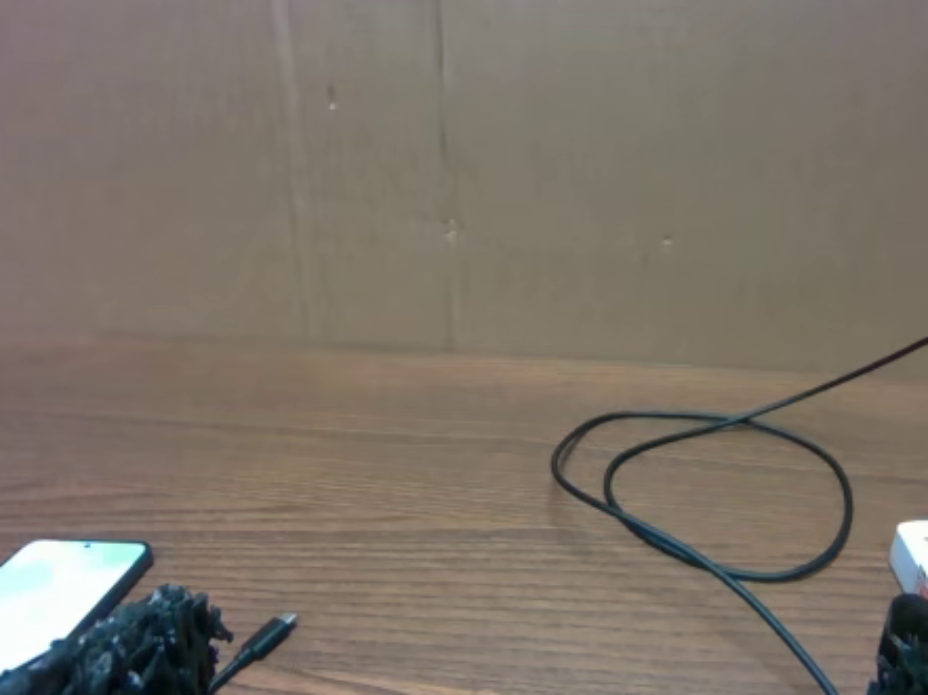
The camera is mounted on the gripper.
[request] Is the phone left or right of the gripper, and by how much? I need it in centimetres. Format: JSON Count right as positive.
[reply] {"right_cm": -26.1}
